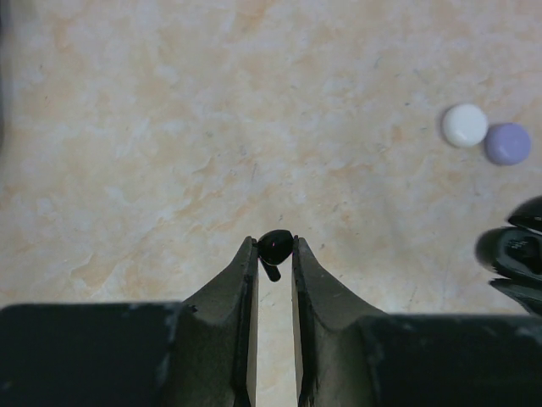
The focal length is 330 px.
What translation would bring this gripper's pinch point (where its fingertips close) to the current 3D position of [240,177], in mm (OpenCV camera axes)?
(-37, -47, 197)

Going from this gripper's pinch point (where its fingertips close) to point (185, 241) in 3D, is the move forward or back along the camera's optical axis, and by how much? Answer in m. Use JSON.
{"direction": "forward", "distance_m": 0.185}

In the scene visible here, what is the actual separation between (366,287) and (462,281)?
0.12 m

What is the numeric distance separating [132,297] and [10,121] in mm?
208

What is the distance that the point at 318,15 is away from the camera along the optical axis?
1.218 feet

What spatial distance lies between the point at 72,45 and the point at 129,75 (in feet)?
0.21

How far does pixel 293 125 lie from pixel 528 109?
0.30m

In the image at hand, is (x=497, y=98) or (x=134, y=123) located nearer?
(x=134, y=123)

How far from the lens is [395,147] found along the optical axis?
372 millimetres

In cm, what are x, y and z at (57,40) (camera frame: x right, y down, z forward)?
(-22.1, -16.5, 33.1)

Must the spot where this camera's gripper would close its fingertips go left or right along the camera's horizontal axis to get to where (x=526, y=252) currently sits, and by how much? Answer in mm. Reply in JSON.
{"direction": "right", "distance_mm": 112}

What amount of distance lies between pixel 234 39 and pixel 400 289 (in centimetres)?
32.7

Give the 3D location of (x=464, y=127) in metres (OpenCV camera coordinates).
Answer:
(0.211, -0.085, 0.366)

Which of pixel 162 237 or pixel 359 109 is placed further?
pixel 359 109

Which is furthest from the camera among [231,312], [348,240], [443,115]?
[443,115]

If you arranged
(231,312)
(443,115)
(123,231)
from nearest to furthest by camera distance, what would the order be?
1. (231,312)
2. (123,231)
3. (443,115)

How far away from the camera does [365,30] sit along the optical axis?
1.240 ft

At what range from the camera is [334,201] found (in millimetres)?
358

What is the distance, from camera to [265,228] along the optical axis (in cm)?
34.6

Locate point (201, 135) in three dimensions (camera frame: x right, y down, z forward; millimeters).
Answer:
(-76, -71, 344)

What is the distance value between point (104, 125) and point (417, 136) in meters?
0.34

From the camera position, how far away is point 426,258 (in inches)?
14.49

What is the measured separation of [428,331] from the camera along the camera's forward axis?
0.03 m

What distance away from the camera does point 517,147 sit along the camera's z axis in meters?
0.37

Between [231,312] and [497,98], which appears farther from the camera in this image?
[497,98]

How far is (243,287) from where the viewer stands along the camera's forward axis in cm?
9.1

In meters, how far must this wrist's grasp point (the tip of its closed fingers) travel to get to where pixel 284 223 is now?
0.20
